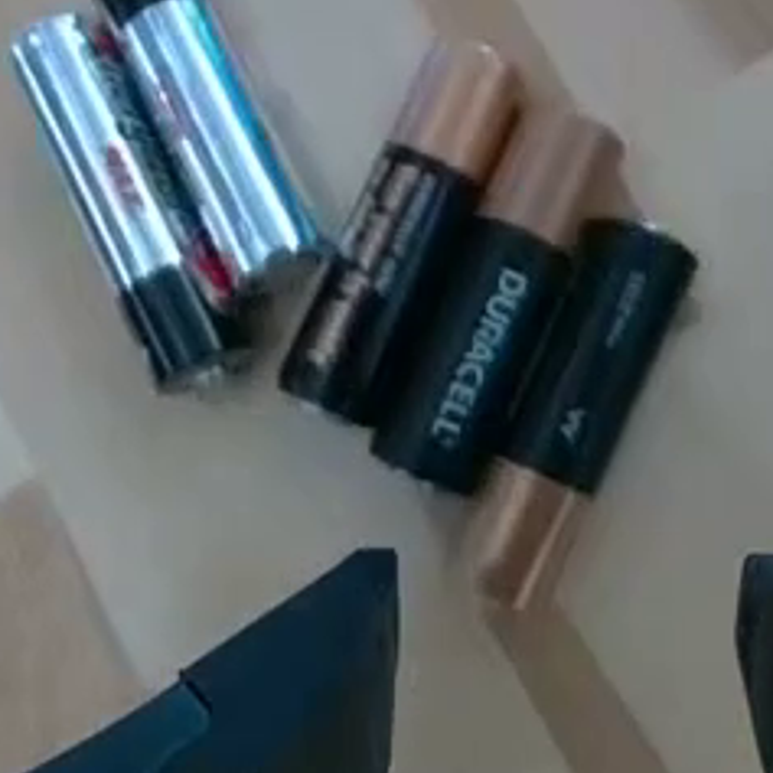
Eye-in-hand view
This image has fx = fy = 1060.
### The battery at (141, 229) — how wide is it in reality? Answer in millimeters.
13mm

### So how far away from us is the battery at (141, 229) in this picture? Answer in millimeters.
129mm

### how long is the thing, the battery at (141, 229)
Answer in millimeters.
50mm

